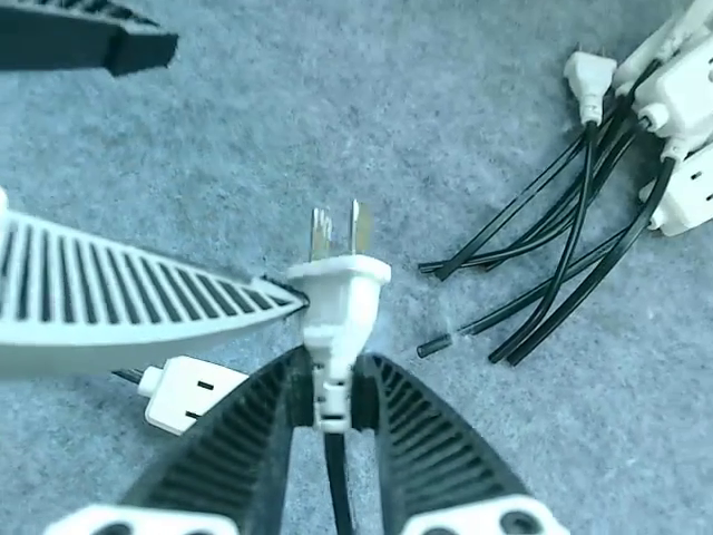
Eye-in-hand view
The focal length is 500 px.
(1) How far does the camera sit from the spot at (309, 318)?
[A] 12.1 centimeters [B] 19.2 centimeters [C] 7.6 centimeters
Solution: A
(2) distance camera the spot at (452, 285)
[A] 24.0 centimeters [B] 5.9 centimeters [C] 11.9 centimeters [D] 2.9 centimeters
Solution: A
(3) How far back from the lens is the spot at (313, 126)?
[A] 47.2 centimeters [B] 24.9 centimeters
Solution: B
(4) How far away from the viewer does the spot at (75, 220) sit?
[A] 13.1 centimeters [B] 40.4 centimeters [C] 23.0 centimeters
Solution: C
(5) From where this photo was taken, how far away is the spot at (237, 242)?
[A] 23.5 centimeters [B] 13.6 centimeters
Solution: A
